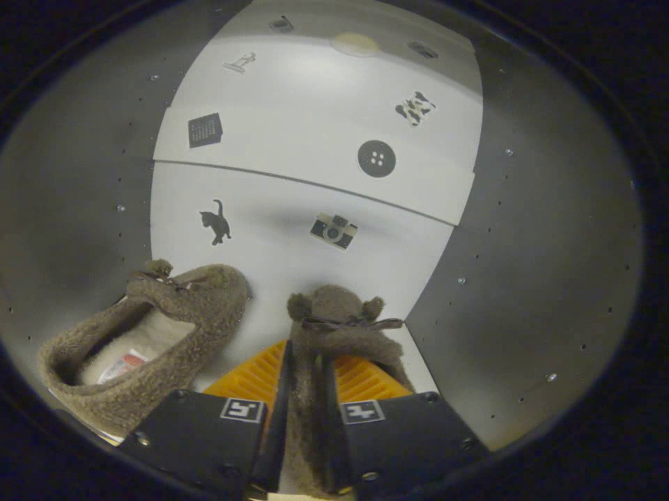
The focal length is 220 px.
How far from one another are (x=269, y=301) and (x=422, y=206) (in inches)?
8.42

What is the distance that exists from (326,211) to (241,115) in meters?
0.14

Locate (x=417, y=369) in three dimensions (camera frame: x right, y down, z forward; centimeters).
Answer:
(9.6, 14.8, 19.9)

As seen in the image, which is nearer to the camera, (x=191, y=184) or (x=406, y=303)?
(x=191, y=184)

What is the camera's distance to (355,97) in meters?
0.17

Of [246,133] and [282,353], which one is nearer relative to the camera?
[282,353]

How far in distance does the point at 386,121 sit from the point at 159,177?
248 mm

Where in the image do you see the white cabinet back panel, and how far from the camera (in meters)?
[287,264], 0.238 meters

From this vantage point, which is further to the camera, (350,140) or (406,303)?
(406,303)

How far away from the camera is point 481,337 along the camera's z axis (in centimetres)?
15.5

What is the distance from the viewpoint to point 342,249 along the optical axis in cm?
23.6

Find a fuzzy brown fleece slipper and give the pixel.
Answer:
(336,327)

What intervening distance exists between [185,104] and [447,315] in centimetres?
38.5

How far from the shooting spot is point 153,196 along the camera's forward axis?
186mm

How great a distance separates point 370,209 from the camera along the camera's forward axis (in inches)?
8.67

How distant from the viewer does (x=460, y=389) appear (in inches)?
5.67

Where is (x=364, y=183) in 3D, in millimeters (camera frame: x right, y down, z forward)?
(30, -74, 207)

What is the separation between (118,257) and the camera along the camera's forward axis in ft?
0.51

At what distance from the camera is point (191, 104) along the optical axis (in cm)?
14.6
